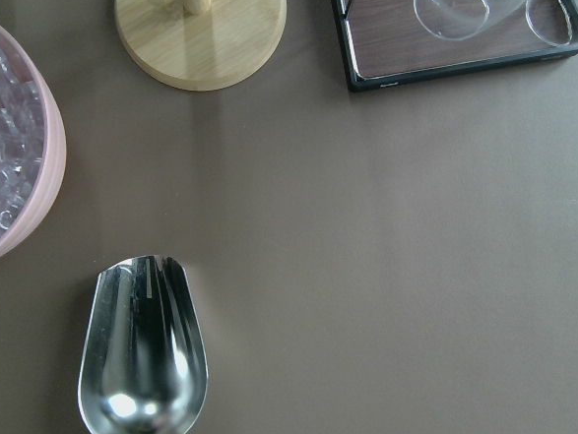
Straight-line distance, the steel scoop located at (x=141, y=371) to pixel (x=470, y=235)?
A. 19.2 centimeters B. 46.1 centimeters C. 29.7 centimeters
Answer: C
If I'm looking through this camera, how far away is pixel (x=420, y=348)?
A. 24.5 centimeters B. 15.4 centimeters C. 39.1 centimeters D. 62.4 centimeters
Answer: C
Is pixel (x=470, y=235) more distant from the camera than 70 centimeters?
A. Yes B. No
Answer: B
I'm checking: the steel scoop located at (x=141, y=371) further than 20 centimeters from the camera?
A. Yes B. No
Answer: A
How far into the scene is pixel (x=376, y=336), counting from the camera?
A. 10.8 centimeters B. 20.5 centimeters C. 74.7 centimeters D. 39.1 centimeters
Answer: D
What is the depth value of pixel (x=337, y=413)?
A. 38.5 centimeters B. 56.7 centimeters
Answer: A
